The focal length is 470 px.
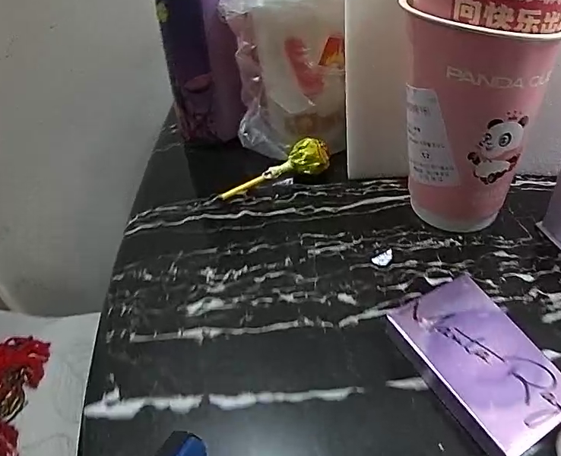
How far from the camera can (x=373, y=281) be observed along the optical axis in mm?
251

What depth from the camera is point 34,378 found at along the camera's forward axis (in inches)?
22.31

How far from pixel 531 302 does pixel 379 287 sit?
0.085 metres

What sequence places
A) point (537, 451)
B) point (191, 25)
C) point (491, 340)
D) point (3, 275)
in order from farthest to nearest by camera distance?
point (3, 275), point (191, 25), point (491, 340), point (537, 451)

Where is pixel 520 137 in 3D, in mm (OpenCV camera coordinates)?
(124, -52, 221)

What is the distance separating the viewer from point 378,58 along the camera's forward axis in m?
0.268

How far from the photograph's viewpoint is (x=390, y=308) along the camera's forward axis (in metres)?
0.235

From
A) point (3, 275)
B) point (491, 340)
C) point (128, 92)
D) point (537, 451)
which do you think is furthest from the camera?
point (3, 275)

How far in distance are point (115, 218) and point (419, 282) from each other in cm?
51.2

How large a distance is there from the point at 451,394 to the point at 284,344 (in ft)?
0.284

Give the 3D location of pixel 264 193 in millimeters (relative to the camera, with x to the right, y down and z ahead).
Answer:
(-11, -24, 323)

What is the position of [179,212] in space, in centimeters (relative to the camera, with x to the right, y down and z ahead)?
(-7.1, -1.2, 32.0)

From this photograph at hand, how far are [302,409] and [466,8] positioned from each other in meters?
0.195

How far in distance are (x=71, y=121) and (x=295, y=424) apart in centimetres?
50.6

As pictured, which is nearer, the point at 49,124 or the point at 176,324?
the point at 176,324

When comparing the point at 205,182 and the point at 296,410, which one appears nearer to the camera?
the point at 296,410

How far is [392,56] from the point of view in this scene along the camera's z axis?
265 mm

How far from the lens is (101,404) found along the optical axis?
0.216 m

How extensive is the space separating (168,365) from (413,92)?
0.188 meters

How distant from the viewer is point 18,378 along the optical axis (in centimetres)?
56.3

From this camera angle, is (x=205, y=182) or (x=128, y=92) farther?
(x=128, y=92)

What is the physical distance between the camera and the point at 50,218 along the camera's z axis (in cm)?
64.6

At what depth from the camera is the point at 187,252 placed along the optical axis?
0.288 metres
